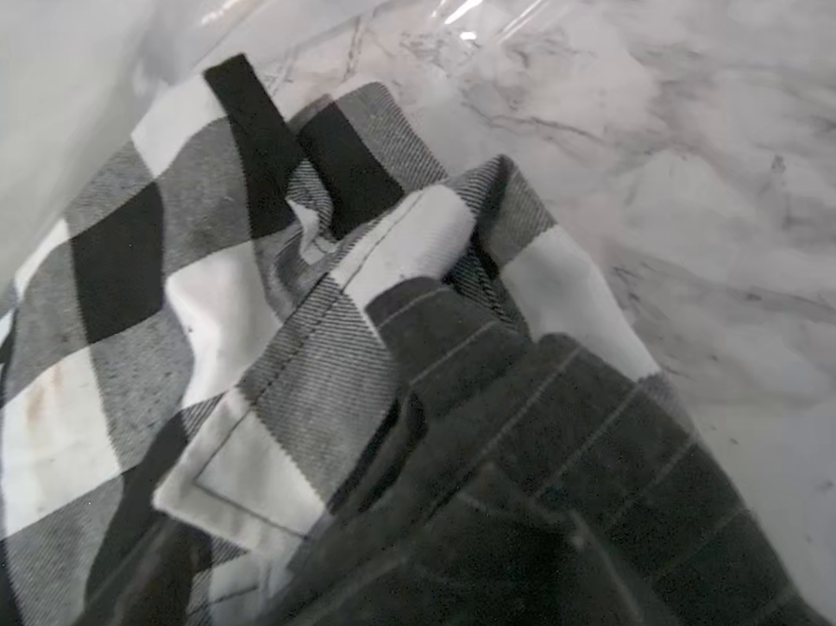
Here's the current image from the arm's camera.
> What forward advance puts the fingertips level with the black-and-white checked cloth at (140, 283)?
around 8.5 cm
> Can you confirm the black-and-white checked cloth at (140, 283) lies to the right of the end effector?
no
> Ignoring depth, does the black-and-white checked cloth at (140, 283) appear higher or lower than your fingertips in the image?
higher
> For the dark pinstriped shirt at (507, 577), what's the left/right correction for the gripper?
right by 2.1 cm
